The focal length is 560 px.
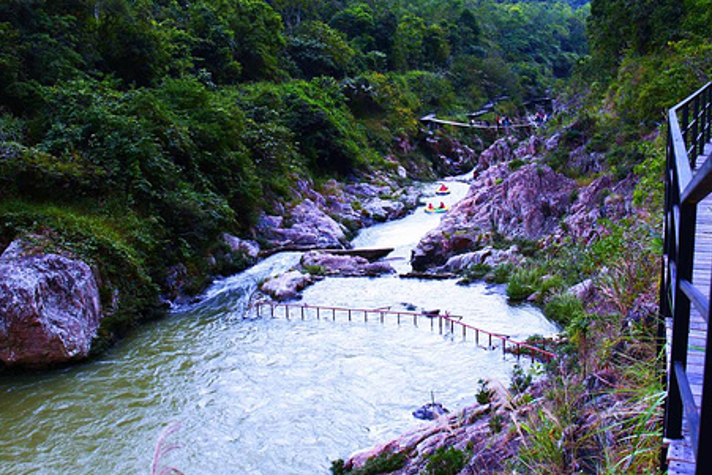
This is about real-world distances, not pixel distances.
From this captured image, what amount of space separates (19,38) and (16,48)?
112 cm

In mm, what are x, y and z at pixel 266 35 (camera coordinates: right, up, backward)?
(-5473, 12496, -35001)

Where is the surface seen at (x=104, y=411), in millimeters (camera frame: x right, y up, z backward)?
(-4268, -2971, -10109)

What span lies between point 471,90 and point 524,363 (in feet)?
156

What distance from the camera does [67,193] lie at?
14.4 metres

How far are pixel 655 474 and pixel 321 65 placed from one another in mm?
40457

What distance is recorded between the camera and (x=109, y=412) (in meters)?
10.1

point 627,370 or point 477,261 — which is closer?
point 627,370

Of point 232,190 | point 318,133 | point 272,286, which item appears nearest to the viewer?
point 272,286

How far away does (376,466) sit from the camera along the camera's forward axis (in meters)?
7.44

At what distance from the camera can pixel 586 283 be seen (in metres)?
11.2

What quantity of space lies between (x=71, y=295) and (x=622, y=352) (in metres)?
11.0

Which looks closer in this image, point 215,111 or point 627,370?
point 627,370

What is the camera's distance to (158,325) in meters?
13.8

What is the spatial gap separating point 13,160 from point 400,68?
137 feet

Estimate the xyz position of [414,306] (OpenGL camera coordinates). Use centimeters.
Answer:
(155, -180, -1455)

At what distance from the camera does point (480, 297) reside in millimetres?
14987

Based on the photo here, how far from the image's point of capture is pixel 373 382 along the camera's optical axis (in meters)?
10.7

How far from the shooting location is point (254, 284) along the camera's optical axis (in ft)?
54.6

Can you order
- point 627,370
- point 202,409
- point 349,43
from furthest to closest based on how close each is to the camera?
point 349,43, point 202,409, point 627,370

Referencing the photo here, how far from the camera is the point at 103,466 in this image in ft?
28.2

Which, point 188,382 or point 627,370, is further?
point 188,382

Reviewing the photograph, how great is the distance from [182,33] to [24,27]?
11.0 m
